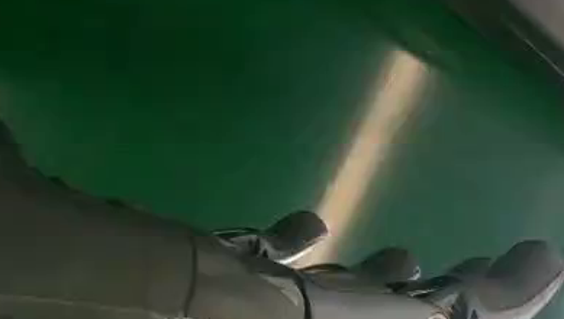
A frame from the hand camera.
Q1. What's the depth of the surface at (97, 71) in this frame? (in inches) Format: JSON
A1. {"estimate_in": 10.9}

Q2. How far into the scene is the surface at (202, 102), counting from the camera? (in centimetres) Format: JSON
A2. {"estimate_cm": 30.1}

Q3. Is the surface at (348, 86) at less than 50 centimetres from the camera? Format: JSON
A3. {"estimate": true}

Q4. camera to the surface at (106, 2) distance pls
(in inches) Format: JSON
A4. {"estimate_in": 10.6}

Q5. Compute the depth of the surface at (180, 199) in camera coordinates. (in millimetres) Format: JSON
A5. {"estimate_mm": 309}

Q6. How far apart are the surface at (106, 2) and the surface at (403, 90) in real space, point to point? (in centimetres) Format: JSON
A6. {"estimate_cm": 16.7}

